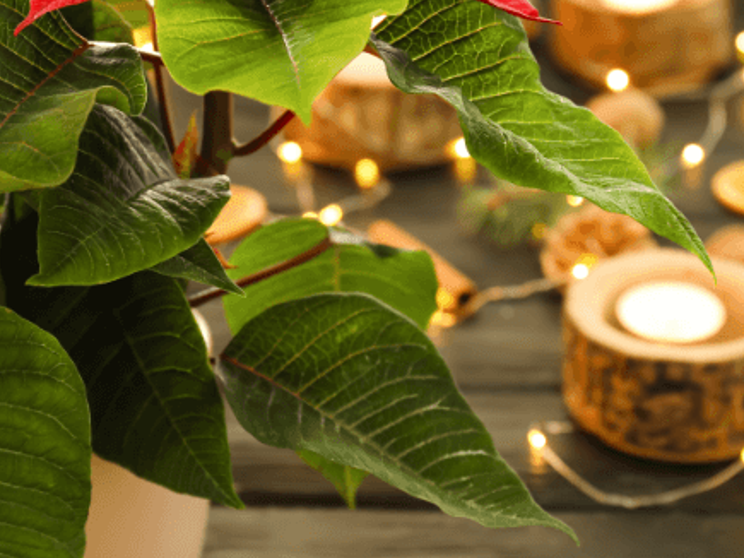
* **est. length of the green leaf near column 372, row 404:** 9.9cm
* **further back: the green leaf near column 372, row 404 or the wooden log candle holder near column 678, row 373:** the wooden log candle holder
